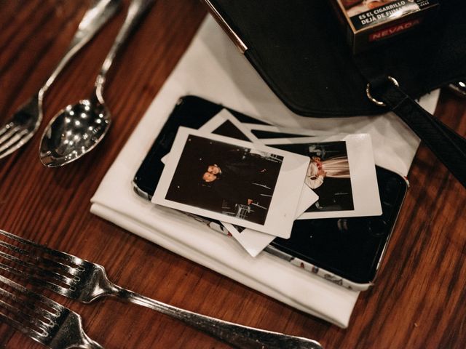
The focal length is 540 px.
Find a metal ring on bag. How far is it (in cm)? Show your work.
Position in the image: (373, 98)
Edge pixels: (369, 99), (395, 80)
Size in the image = sqrt((395 - 369)^2 + (99 - 80)^2) = 32 px
True size ≈ 2.0 cm
Distance from the camera = focal length * true size / size in the image = 540 * 2.0 / 32 = 33.8 cm
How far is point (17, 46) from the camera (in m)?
0.411
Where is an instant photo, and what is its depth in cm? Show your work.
Position in the image: (232, 181)
Edge pixels: (165, 166), (299, 195)
Size in the image = sqrt((299 - 165)^2 + (195 - 166)^2) = 137 px
True size ≈ 8.6 cm
Distance from the camera = focal length * true size / size in the image = 540 * 8.6 / 137 = 33.9 cm
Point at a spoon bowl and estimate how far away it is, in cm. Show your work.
Position in the image: (74, 132)
Edge pixels: (41, 161), (105, 105)
Size in the image = sqrt((105 - 41)^2 + (161 - 105)^2) = 85 px
True size ≈ 5.8 cm
Distance from the camera = focal length * true size / size in the image = 540 * 5.8 / 85 = 36.8 cm
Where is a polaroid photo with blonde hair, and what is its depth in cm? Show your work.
Position in the image: (338, 174)
Edge pixels: (304, 138), (376, 215)
Size in the image = sqrt((376 - 304)^2 + (215 - 138)^2) = 105 px
True size ≈ 6.5 cm
Distance from the camera = focal length * true size / size in the image = 540 * 6.5 / 105 = 33.4 cm
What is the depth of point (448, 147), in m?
0.323
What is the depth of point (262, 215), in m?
0.328
